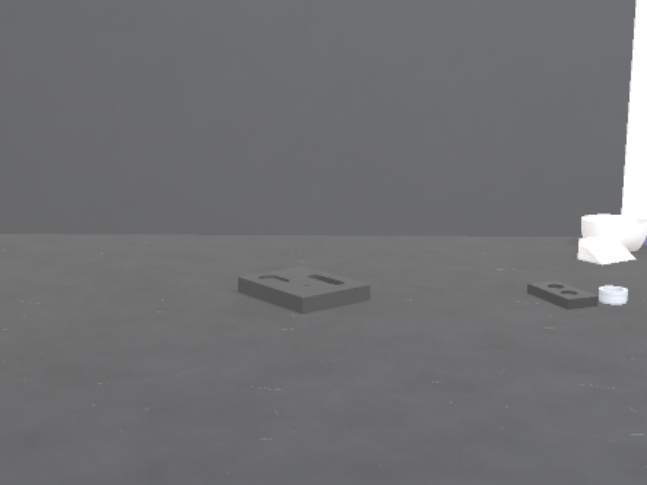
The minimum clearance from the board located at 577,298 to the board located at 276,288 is 7.7 inches.
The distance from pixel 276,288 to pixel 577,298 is 13.4 inches.
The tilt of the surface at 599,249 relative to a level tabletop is 33 deg.
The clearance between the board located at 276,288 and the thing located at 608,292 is 10.6 inches.
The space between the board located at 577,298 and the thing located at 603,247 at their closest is 7.1 inches.
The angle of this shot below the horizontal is 11 deg.
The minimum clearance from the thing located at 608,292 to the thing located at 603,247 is 7.5 inches.
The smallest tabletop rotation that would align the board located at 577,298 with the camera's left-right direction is 69 deg.
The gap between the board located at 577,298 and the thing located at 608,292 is 0.6 inches.
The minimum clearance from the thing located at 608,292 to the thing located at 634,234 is 11.1 inches.
